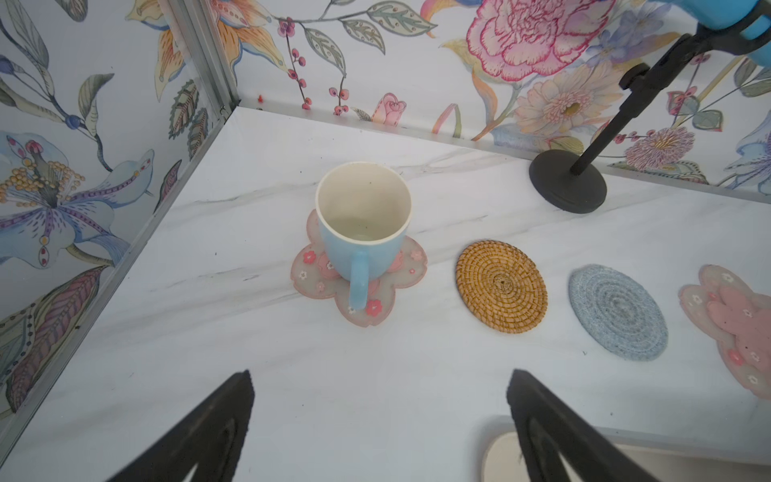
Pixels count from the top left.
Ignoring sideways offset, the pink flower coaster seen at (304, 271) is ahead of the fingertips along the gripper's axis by 7.5 inches.
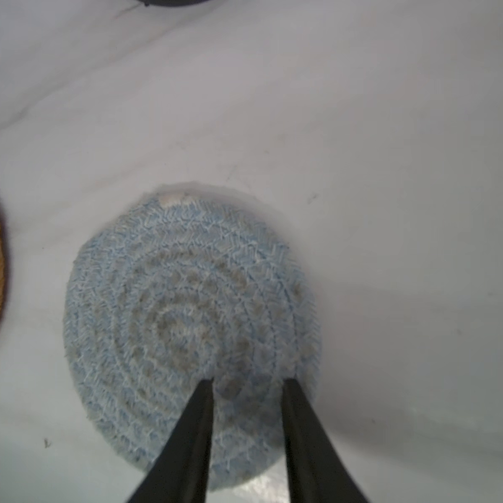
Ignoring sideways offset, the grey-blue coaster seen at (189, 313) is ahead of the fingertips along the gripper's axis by 0.9 inches.
